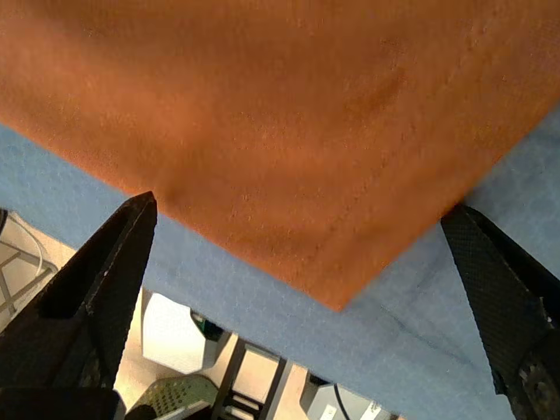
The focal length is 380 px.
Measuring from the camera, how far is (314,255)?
0.416 feet

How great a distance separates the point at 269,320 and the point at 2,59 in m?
0.142

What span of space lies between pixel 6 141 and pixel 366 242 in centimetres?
15.7

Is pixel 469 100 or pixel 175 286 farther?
pixel 175 286

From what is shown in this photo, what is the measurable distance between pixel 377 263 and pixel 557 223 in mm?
50

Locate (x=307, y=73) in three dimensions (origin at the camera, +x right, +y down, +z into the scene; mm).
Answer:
(7, -36, 98)

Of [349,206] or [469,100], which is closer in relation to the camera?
[469,100]

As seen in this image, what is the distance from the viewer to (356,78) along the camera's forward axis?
0.096m

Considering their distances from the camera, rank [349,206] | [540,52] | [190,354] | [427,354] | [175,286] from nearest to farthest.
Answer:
[540,52] < [349,206] < [427,354] < [175,286] < [190,354]

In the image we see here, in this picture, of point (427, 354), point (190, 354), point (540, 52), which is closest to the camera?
point (540, 52)

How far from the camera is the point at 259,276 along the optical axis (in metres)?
0.153

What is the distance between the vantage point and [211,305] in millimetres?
179

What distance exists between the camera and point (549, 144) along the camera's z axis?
0.304ft

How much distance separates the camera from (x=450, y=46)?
0.283 ft

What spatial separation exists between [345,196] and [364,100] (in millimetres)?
30

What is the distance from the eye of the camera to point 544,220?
0.103m

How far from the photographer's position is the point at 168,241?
161 millimetres

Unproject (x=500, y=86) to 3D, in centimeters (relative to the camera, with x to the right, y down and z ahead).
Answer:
(5.1, -2.9, 8.8)

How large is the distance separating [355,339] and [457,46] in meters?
0.111

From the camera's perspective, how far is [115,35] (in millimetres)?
106

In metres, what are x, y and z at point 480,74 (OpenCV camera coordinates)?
(0.046, -0.031, 0.087)

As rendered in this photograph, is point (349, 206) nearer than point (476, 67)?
No

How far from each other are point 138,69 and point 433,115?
0.279ft
